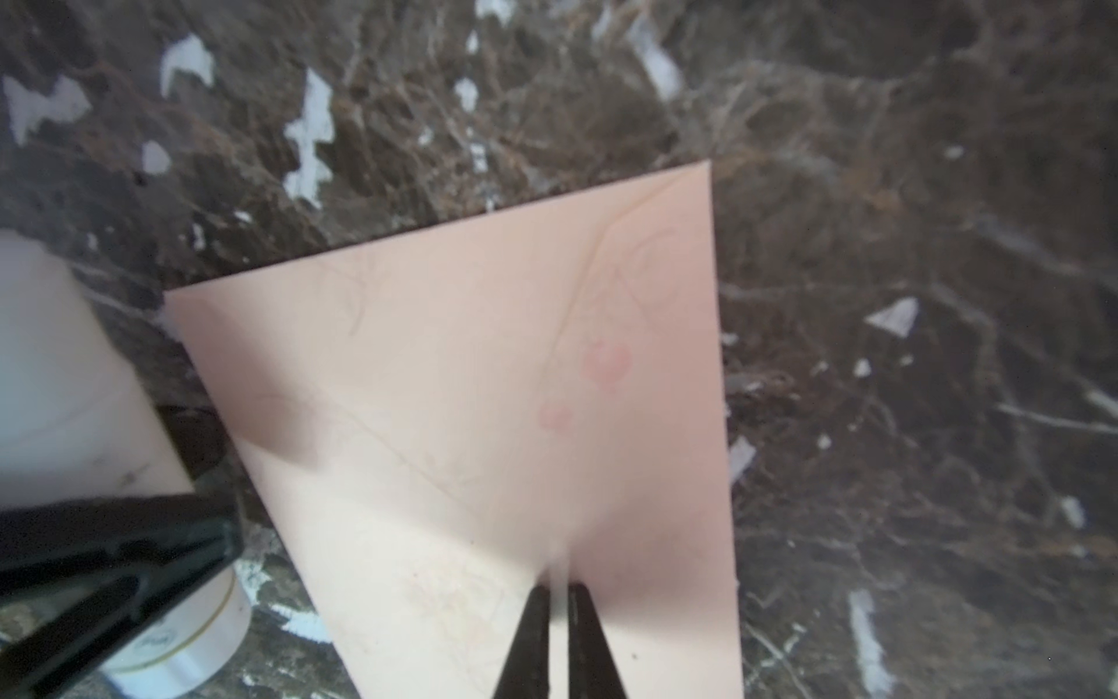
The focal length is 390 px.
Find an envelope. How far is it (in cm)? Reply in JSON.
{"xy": [463, 382], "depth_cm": 8.0}
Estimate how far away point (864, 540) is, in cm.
8.0
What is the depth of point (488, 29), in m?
0.060
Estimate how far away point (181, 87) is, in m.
0.070
